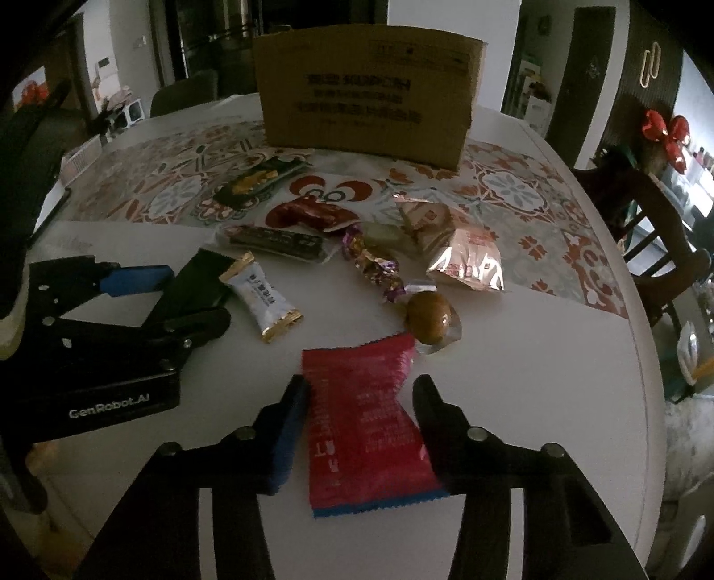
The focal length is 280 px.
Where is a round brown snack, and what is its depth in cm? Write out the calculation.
Position in the image: (427, 321)
Opposite edges: (425, 344), (431, 291)
Span in the image = sqrt((431 - 425)^2 + (344 - 291)^2) = 53 px
True span: about 2.8 cm
Distance = focal length * true span / span in the image = 280 * 2.8 / 53 = 14.8 cm
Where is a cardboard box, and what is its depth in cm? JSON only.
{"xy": [395, 91], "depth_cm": 19.7}
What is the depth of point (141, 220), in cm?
21.6
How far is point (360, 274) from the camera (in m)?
0.170
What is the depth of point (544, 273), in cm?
17.8
